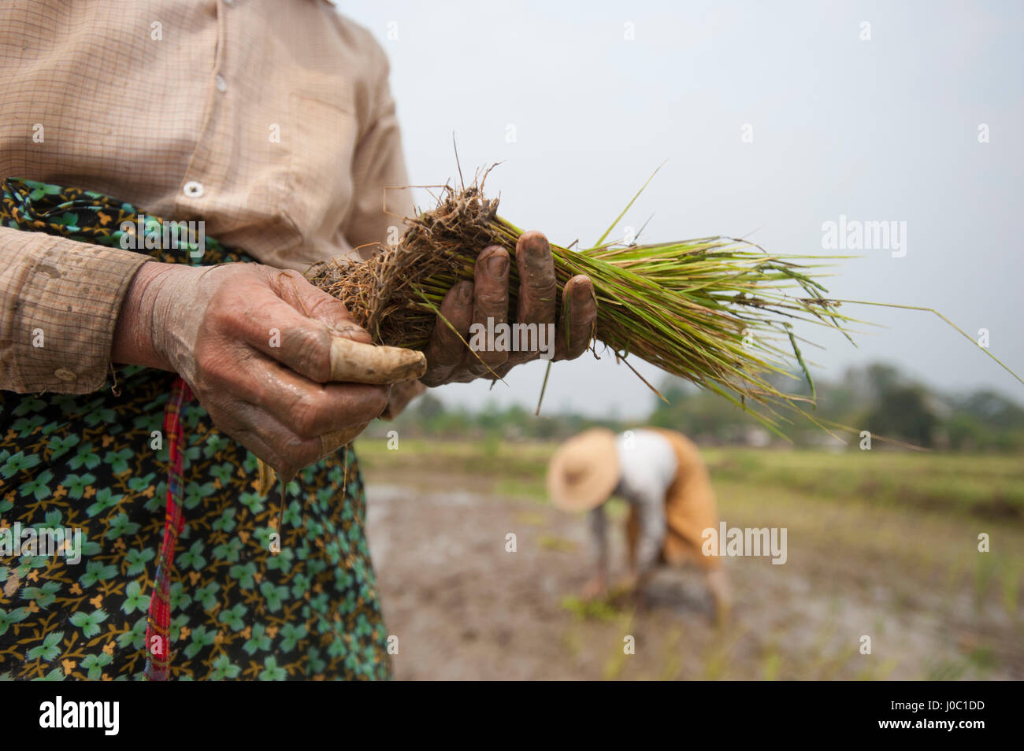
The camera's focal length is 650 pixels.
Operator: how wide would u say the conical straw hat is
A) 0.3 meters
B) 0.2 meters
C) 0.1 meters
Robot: A
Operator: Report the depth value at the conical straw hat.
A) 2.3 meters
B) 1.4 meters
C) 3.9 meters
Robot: A
